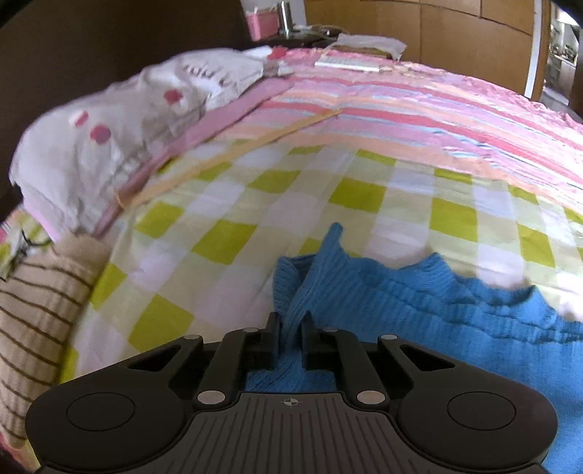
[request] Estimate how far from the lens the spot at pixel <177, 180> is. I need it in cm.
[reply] It's roughly 37.8 cm from the lens.
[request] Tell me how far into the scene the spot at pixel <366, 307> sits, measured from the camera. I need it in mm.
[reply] It's roughly 182 mm from the lens.
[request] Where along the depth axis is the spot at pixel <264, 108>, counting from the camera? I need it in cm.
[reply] The spot at pixel <264, 108> sits about 55.8 cm away.
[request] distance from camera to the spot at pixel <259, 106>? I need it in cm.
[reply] Depth: 56.9 cm.
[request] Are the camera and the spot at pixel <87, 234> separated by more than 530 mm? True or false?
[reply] false
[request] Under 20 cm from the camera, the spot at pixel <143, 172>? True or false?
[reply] false
